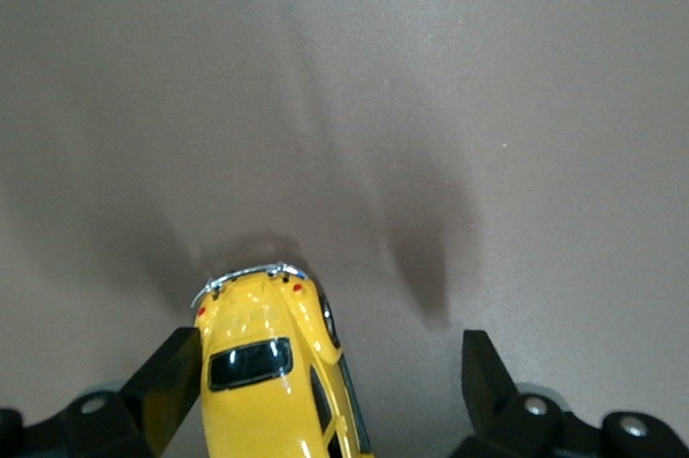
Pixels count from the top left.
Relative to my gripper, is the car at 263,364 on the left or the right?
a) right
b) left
b
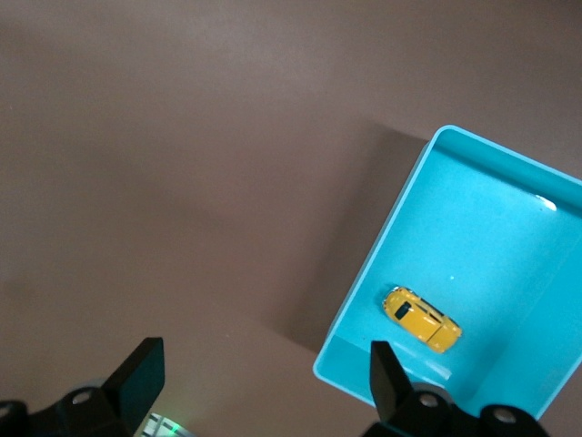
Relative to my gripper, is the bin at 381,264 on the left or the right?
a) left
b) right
b
